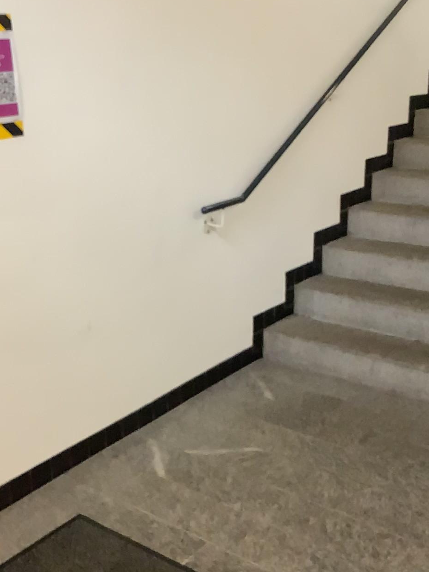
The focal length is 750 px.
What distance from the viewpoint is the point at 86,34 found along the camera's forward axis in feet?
8.48

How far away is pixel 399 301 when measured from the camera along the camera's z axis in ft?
12.5

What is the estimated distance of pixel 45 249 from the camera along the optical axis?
8.51 ft

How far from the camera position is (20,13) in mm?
2331

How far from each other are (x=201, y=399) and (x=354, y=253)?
132 centimetres

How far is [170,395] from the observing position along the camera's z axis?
334 centimetres

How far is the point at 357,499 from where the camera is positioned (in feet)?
8.68

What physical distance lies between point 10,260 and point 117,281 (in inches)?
22.0

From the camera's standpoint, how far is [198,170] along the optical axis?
325 cm

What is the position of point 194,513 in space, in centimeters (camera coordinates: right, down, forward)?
(-7, 79, 257)

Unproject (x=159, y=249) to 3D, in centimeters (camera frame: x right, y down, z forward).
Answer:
(-23, -15, 312)

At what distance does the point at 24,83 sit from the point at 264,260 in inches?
68.4

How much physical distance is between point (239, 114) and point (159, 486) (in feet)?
5.57

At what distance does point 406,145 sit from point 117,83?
272 centimetres

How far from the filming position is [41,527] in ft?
8.08

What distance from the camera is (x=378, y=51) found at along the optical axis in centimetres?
431

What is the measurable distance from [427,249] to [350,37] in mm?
1252

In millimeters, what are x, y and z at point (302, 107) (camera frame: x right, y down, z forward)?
(448, -914, 3865)
